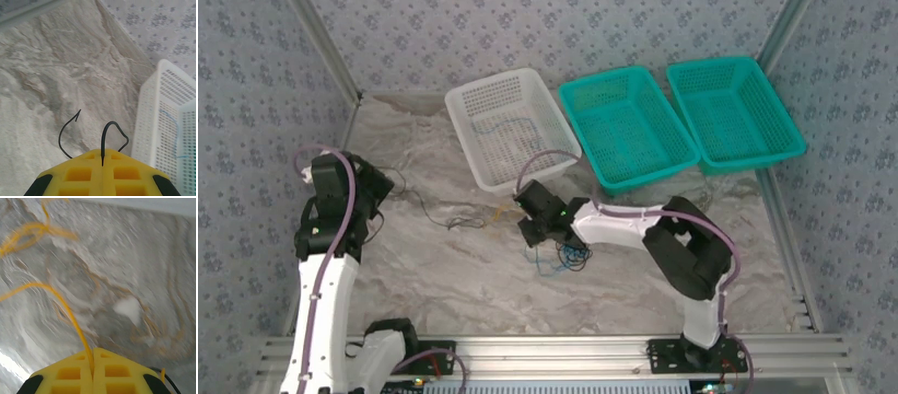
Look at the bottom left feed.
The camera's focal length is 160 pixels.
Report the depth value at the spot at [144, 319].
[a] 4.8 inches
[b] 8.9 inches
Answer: a
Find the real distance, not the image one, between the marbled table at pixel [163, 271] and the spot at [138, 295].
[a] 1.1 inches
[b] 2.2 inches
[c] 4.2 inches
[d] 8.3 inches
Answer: a
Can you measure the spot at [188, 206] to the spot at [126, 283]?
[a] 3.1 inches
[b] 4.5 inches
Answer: a
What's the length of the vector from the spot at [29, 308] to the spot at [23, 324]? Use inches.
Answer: 0.5 inches
